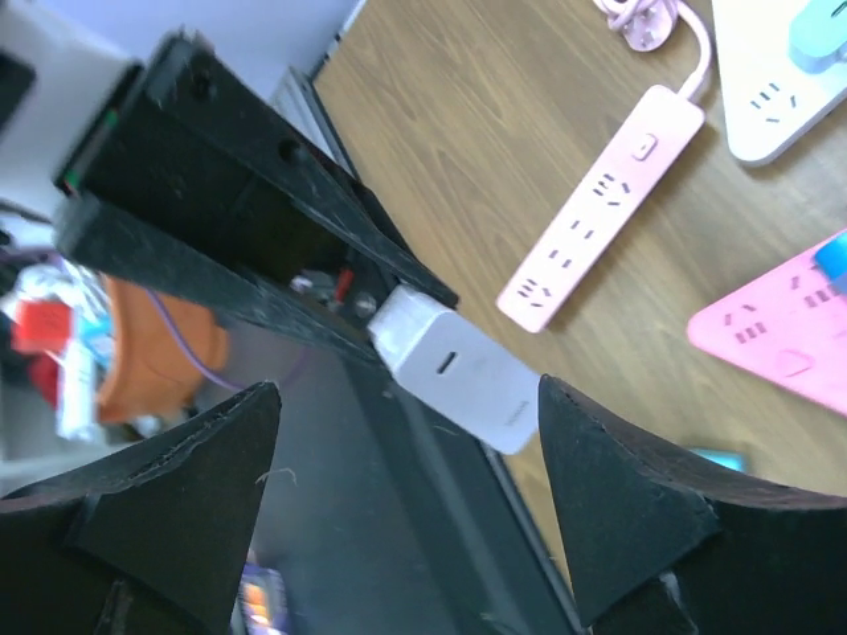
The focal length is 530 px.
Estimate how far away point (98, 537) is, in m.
0.070
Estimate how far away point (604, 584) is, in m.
0.095
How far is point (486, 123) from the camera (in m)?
0.499
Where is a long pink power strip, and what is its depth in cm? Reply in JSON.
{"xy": [781, 327], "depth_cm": 30.5}
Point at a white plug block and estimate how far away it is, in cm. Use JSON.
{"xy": [440, 357], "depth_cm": 16.8}
